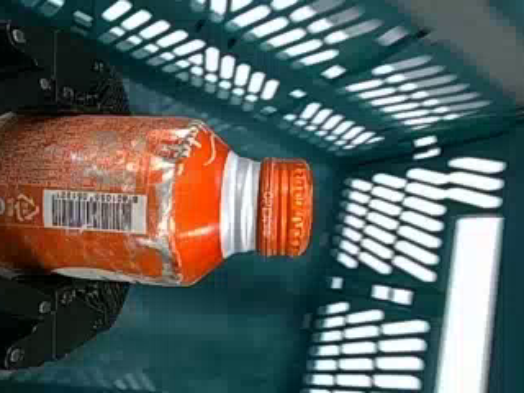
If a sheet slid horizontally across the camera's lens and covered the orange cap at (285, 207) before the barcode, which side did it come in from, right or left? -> Right
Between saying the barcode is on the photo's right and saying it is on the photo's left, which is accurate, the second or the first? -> The second
